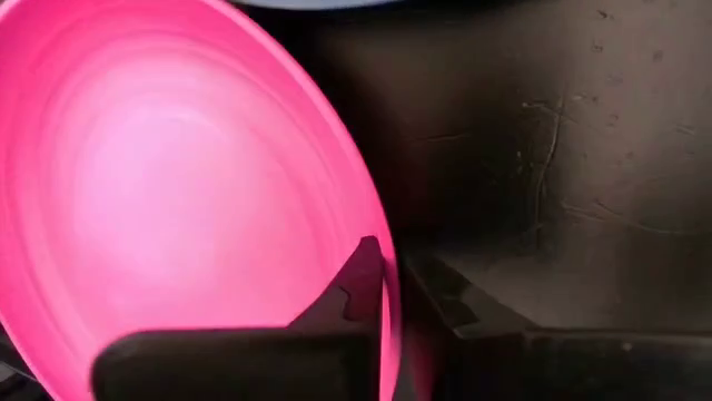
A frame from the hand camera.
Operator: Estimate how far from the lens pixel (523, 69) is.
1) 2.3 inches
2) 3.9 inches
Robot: 2)
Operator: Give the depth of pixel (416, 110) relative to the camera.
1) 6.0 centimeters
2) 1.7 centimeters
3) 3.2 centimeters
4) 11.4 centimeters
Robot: 4)
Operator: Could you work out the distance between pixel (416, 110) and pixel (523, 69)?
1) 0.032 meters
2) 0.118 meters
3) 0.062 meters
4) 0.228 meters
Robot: 1)
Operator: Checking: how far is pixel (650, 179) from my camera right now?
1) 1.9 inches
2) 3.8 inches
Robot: 2)
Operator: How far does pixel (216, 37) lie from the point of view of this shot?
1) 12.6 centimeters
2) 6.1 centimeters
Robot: 1)
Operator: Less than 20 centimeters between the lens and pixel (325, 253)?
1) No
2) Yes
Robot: 2)
